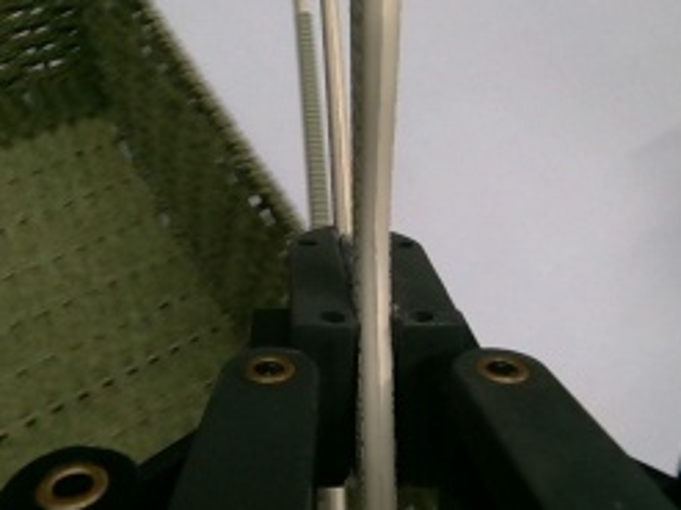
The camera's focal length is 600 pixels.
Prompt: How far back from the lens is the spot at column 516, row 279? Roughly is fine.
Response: The spot at column 516, row 279 sits about 15 in away.

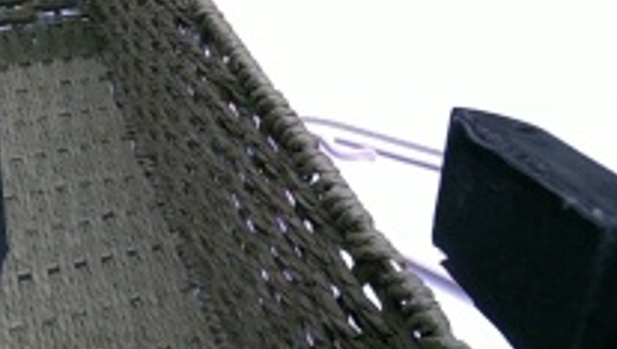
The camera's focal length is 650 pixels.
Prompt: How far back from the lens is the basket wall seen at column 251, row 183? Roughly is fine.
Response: The basket wall seen at column 251, row 183 sits about 8 in away.

